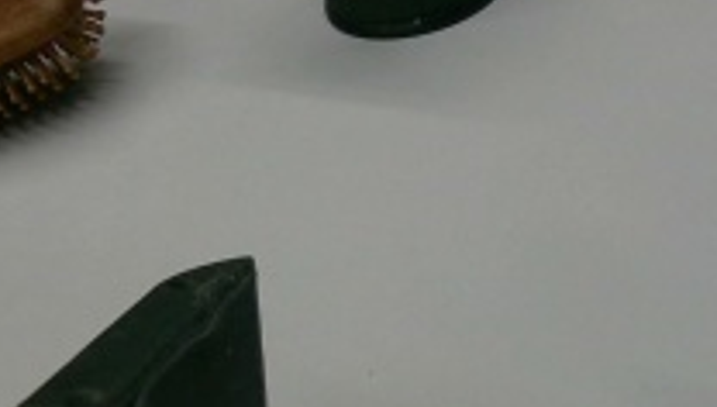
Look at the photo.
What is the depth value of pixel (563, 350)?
18.0 centimeters
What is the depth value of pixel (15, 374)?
23.0 centimeters
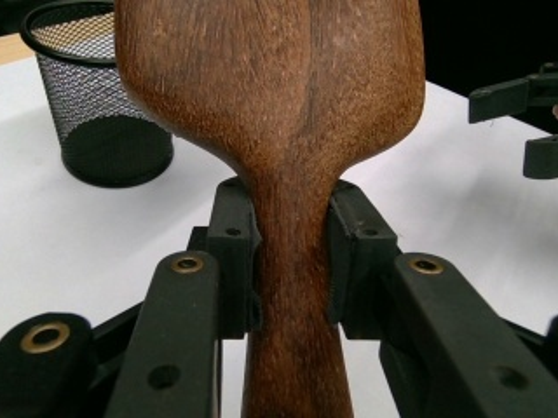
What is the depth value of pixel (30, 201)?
24.5 centimeters
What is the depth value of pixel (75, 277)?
21.5 centimeters
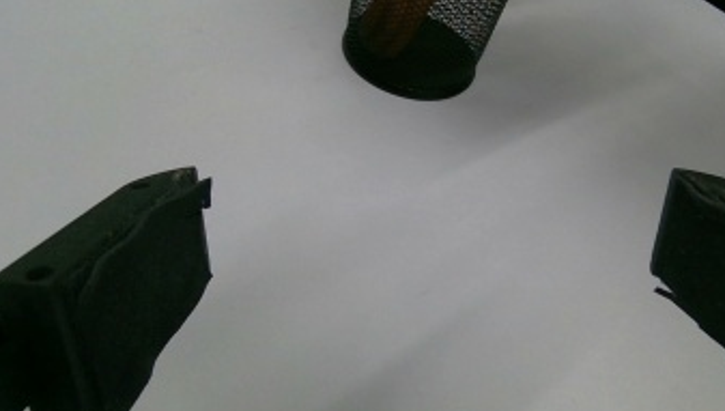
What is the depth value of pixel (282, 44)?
26.8 centimeters
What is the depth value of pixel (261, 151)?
21.6 centimeters
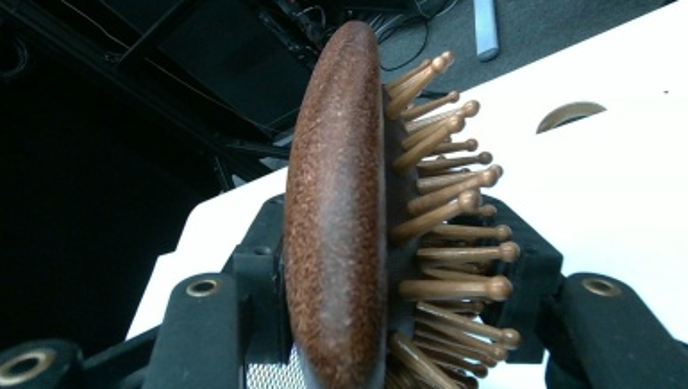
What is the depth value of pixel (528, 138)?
27.4 centimeters
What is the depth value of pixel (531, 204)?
24.9 centimeters
